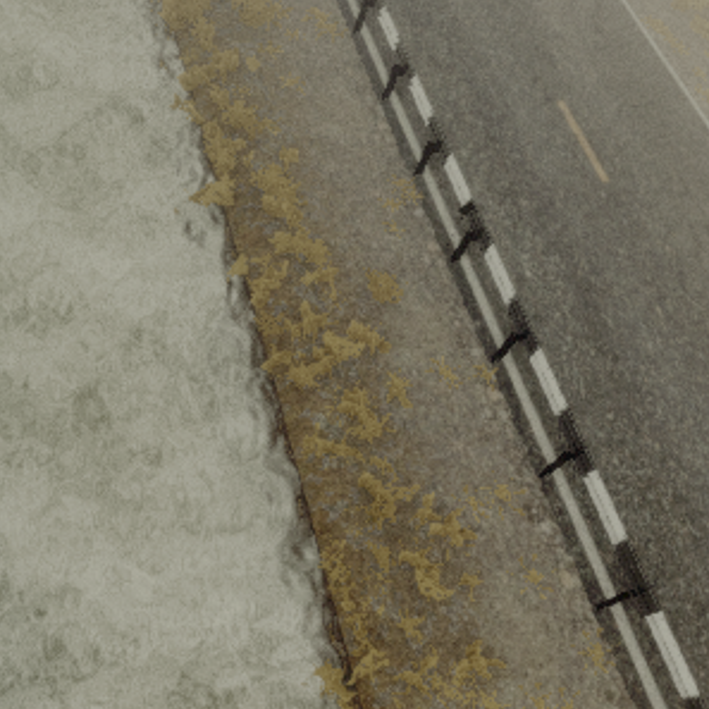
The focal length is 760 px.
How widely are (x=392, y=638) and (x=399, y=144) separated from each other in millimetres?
9013

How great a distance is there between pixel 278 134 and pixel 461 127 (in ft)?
12.0

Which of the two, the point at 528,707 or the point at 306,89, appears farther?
the point at 306,89

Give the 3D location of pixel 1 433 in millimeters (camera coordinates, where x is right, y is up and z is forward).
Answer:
(-4988, -1108, 10480)

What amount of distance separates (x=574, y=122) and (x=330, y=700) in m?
12.0

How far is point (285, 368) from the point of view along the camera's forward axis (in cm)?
1165

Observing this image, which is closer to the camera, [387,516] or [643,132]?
[387,516]

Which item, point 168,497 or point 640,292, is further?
point 640,292

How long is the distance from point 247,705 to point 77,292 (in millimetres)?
6639

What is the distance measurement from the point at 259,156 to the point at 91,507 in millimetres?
6845

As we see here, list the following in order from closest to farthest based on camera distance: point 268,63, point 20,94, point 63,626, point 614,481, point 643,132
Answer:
point 63,626
point 614,481
point 20,94
point 268,63
point 643,132

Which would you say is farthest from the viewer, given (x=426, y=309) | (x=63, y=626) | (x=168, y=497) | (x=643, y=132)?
(x=643, y=132)

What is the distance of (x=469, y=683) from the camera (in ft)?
32.3

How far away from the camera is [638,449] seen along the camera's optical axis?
39.8 ft

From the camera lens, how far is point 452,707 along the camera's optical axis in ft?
31.6

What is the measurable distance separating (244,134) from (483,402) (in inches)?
255

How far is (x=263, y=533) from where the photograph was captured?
418 inches

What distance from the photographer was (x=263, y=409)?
11.4m

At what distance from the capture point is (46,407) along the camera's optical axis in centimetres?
1084

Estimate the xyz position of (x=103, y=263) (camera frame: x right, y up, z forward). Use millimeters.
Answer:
(-4129, 1483, 12284)

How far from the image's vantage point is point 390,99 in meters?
15.1

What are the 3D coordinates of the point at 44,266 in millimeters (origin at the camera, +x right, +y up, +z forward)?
(-5008, 1416, 12001)

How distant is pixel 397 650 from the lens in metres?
9.85
